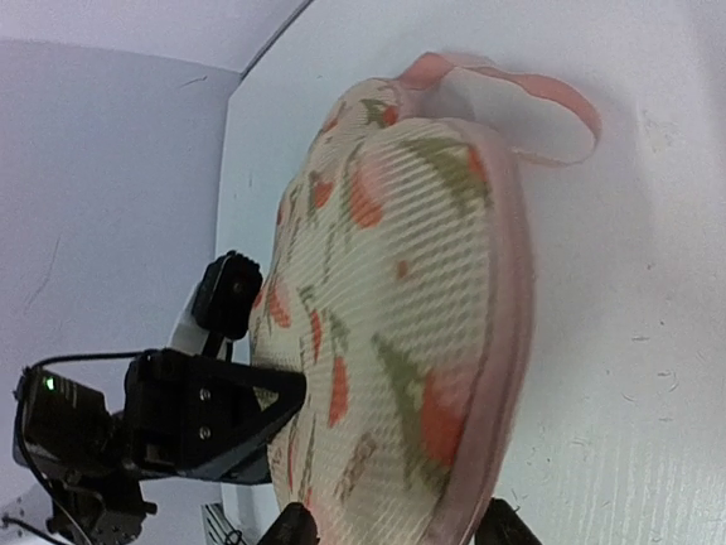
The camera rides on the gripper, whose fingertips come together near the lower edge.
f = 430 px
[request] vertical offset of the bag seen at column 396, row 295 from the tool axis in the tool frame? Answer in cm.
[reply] 3.4 centimeters up
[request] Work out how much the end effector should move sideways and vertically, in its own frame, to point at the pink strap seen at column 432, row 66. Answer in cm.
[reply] 2.5 centimeters to the right, 11.5 centimeters up
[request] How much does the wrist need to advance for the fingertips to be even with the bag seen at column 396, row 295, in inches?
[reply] about 2.1 inches
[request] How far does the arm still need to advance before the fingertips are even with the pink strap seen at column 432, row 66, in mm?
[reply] about 229 millimeters
